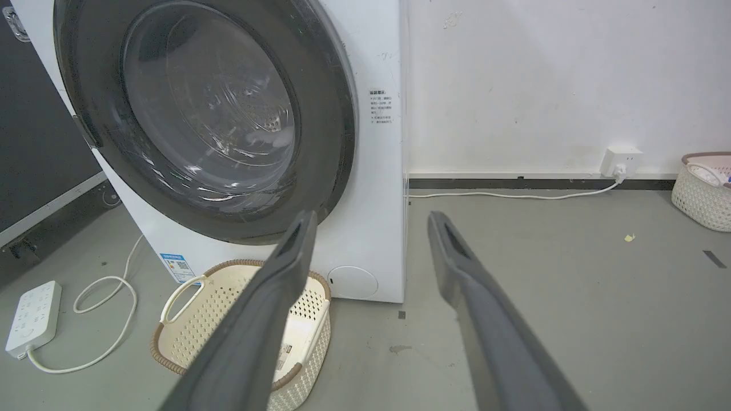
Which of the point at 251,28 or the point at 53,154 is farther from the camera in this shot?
the point at 53,154

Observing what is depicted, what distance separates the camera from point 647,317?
0.577m

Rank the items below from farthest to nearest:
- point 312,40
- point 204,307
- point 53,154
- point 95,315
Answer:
point 53,154 → point 95,315 → point 204,307 → point 312,40

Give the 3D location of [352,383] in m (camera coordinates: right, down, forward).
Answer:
(-0.022, 0.350, 0.538)

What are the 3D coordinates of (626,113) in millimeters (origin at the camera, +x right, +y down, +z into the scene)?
(810, -275, 828)

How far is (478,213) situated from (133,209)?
95.0 centimetres

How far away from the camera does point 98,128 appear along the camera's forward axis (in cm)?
46.5

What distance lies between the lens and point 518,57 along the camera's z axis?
79.9 centimetres

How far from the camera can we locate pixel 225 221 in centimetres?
52.6

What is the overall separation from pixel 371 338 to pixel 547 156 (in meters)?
0.827

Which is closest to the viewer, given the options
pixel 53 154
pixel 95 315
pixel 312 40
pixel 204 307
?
pixel 312 40

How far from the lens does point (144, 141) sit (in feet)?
1.622

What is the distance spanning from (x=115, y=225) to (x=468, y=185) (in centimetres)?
139.6

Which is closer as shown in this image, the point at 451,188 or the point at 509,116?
the point at 509,116

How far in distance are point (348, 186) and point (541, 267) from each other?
583mm

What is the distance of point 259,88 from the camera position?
439 mm

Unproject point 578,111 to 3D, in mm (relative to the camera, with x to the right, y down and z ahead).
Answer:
(668, -285, 849)

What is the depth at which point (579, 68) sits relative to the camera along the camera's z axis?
0.786 m

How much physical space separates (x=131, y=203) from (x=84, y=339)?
1.295 ft

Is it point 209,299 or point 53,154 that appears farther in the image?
point 53,154

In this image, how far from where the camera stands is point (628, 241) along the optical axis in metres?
0.760

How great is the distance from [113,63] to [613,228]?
123.4 cm

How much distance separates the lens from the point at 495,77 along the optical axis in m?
0.839
